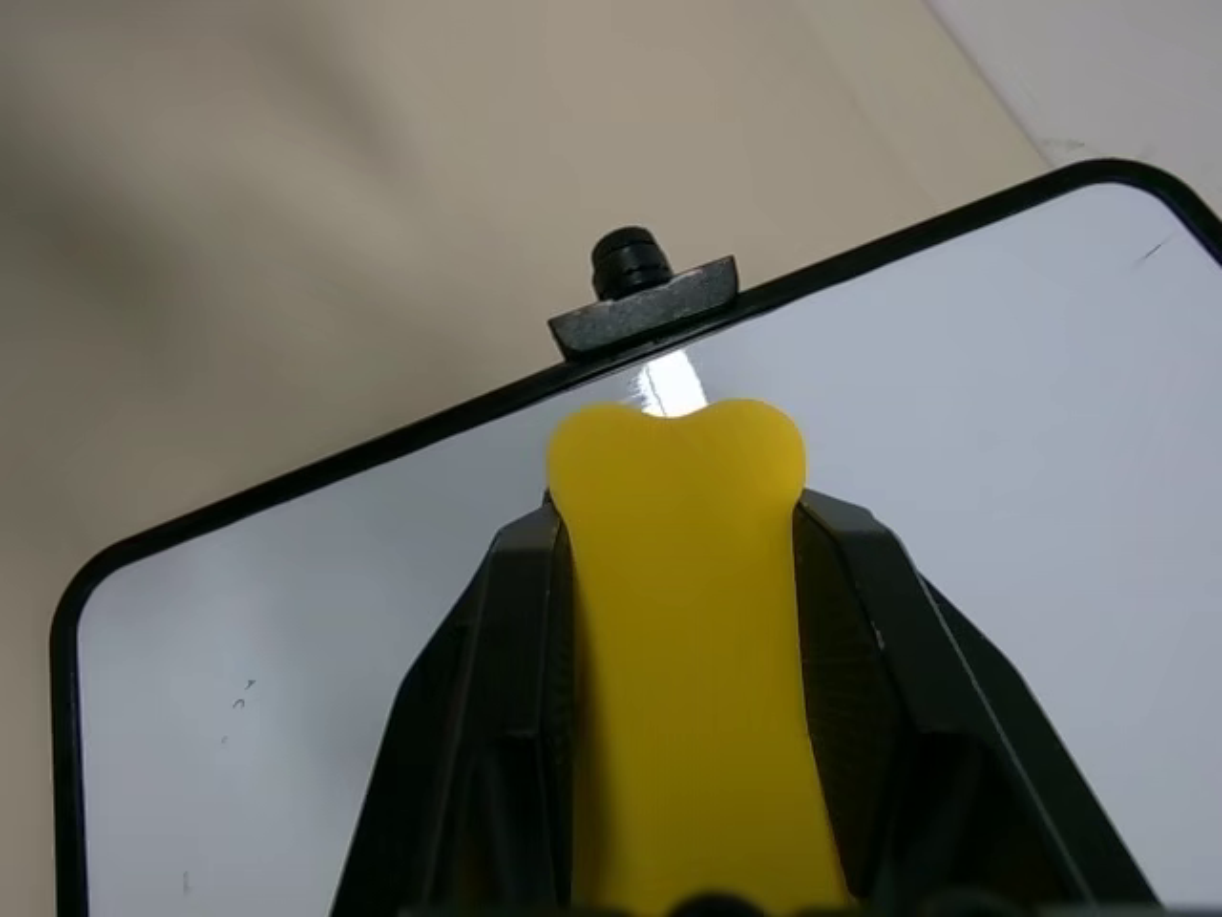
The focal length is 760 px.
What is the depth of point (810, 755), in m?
0.085
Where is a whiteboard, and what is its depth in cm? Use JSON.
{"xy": [1003, 390], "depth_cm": 11.1}
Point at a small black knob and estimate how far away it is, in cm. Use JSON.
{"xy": [631, 258], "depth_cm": 11.5}
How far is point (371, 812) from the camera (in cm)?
6.1
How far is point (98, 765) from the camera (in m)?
0.108
